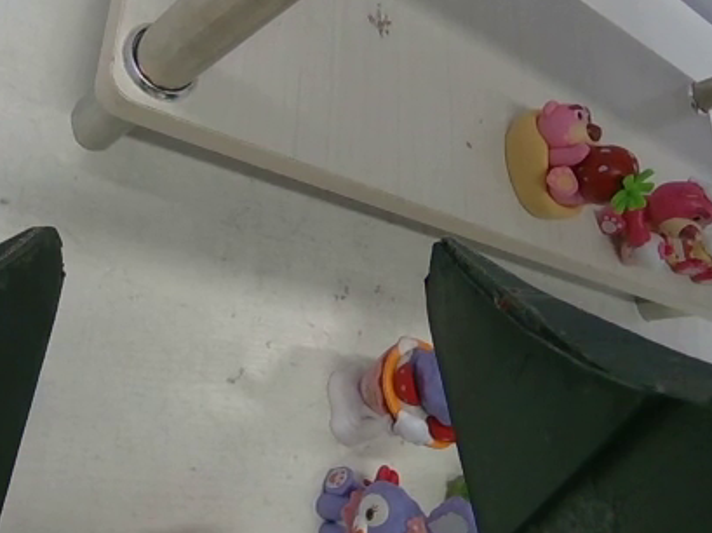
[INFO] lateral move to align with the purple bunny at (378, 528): Right: 2 in.
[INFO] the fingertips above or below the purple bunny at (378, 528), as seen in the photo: Above.
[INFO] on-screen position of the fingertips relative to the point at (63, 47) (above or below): Below.
